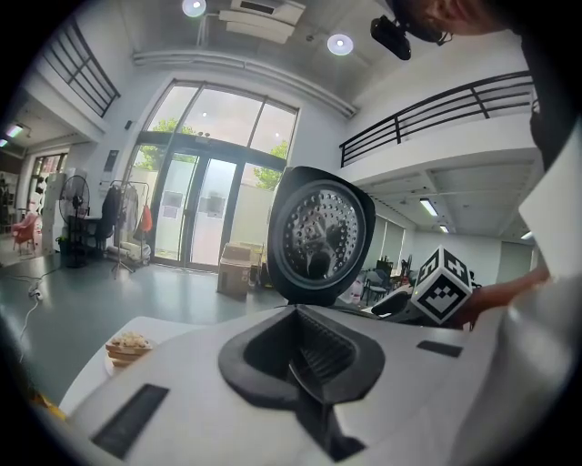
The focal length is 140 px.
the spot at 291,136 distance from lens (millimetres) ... 2949
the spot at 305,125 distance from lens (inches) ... 111.1
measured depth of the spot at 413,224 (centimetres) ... 488.6
